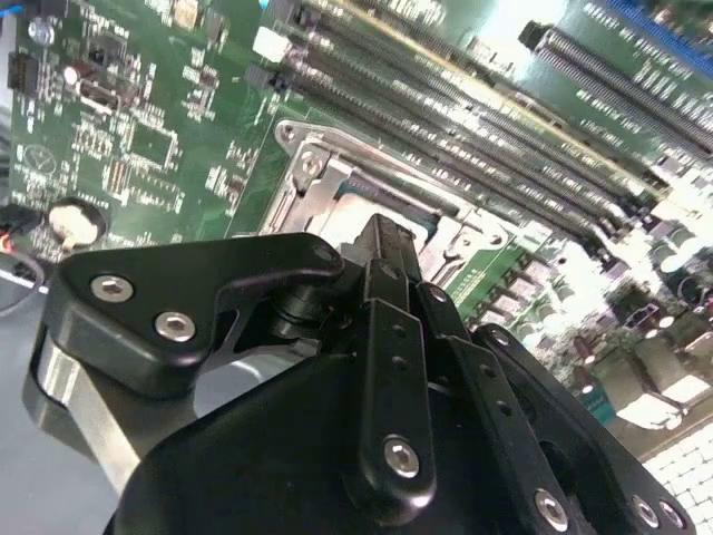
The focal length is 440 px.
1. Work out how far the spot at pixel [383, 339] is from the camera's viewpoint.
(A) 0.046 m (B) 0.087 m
B
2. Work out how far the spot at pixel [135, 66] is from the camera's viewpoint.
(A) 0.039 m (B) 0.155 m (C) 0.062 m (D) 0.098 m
B
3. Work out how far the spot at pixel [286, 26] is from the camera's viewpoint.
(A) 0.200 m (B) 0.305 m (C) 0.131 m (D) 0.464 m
C
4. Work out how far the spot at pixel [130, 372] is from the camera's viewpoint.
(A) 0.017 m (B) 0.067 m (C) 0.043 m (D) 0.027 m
B
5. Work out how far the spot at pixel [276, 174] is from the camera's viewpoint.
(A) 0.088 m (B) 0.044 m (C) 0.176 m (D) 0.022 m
C
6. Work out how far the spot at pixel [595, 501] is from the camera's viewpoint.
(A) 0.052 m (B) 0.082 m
B
